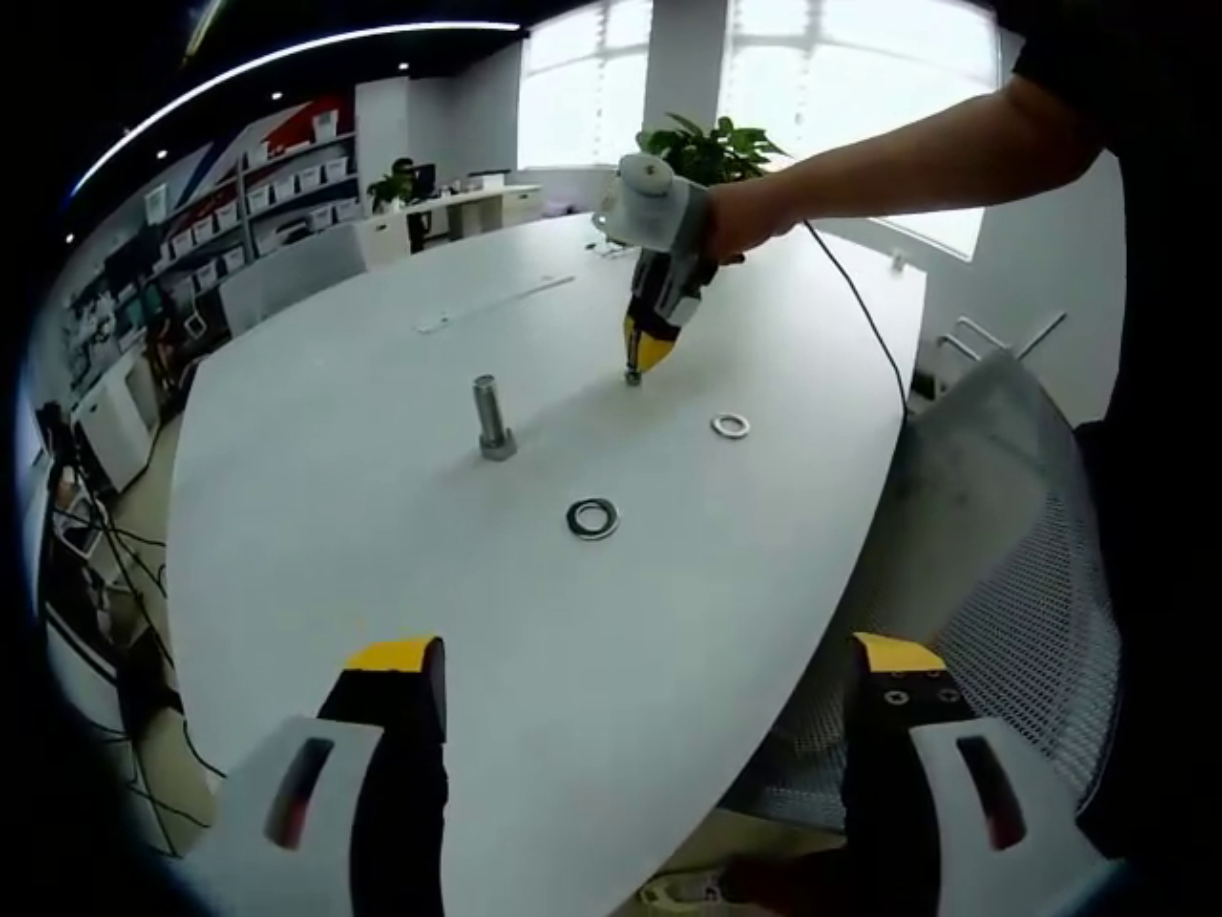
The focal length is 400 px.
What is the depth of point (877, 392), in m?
0.433
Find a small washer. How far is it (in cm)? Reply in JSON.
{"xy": [579, 530], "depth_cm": 26.6}
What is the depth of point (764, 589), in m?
0.238
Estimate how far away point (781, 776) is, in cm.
15.4
